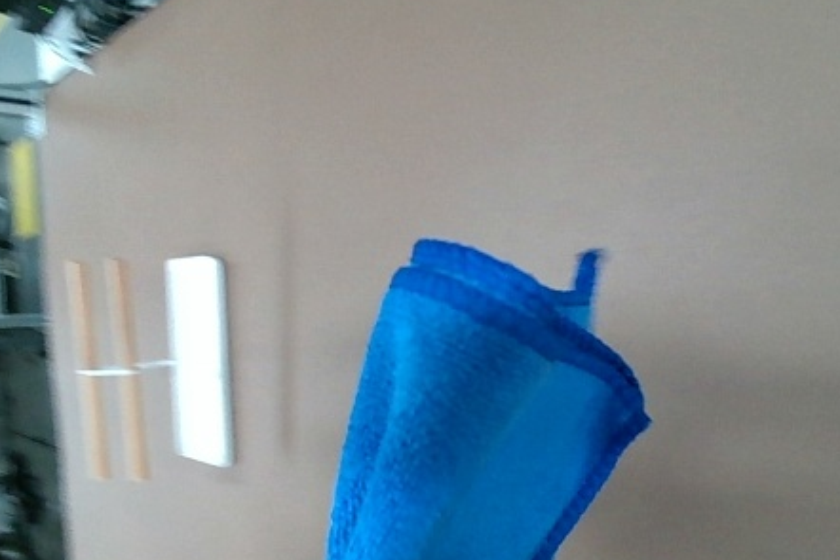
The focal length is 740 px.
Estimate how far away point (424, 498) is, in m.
0.136
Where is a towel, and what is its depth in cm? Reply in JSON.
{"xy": [495, 418], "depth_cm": 13.8}
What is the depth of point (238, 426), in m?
0.833
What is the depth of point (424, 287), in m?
0.142
